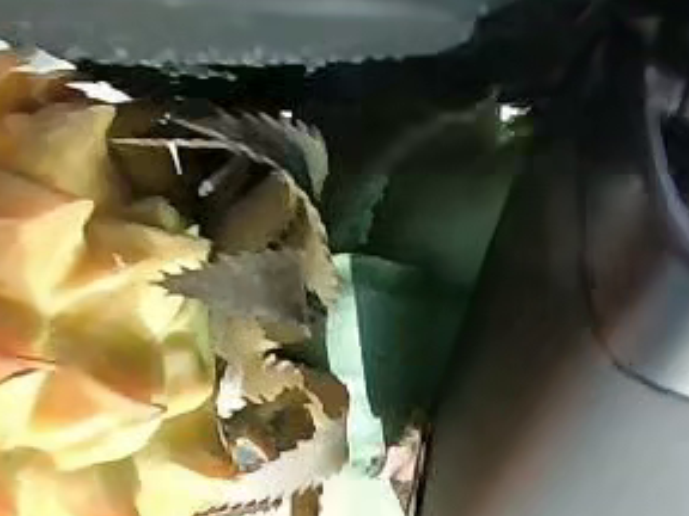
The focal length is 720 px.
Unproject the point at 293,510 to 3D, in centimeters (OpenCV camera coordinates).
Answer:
(-0.7, 3.2, 9.1)

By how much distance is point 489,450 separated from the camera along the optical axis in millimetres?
73

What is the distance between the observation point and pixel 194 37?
0.064 metres

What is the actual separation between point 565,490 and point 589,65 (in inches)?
1.52

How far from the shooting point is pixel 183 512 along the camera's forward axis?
82mm

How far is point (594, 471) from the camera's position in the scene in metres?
0.063

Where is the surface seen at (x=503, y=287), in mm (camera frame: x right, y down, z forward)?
(16, 3, 71)

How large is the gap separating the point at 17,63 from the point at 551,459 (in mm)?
71

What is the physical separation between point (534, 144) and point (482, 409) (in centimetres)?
2.7

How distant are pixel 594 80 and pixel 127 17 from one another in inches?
1.52

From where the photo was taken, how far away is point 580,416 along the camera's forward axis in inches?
2.40

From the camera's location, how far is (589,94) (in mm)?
61

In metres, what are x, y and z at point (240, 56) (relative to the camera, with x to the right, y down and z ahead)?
(-0.009, -0.018, 0.067)

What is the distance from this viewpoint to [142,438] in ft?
0.262

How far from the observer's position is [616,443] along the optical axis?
0.061m

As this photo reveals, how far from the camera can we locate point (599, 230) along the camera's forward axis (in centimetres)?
5.7

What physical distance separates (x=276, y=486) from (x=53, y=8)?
0.054 m

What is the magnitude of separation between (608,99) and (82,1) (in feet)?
0.139
